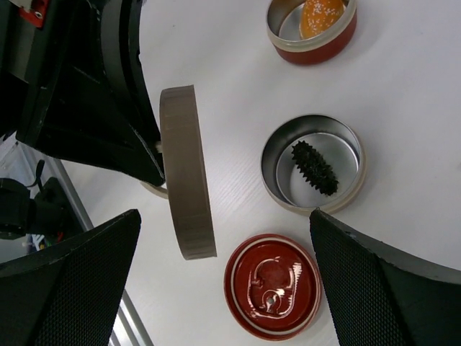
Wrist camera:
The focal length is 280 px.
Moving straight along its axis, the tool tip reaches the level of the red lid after 3.0 centimetres.
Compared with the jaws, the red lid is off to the right.
